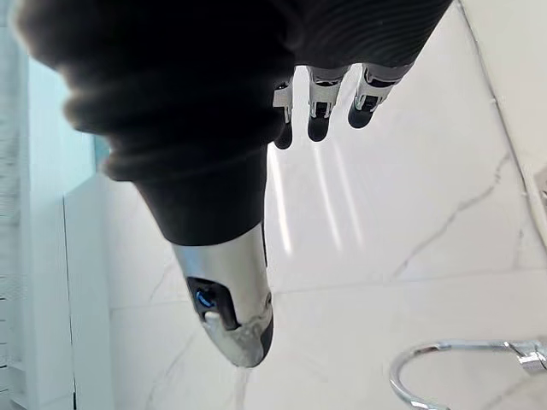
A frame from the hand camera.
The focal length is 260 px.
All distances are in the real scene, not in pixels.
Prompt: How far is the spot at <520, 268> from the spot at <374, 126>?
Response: 0.39 meters

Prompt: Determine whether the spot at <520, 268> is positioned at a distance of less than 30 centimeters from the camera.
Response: No

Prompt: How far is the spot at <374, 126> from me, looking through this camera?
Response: 0.60 meters

